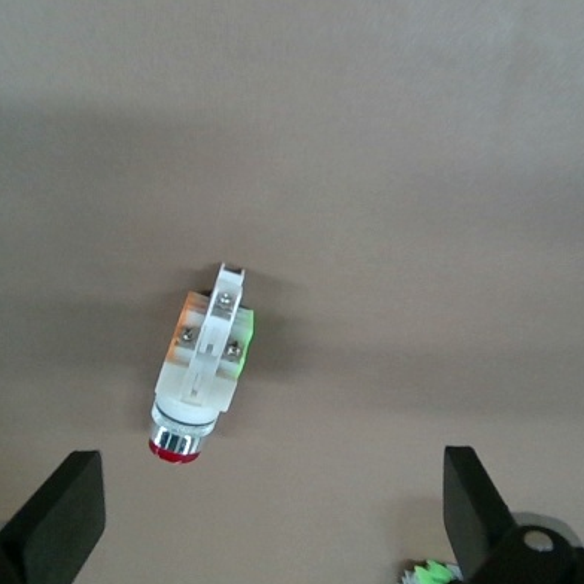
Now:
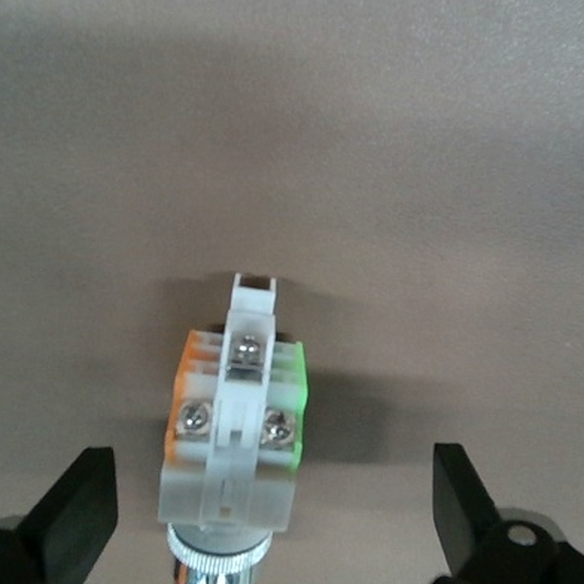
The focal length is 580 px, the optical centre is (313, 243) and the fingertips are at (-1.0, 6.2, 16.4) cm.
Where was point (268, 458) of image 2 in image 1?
[225, 365]
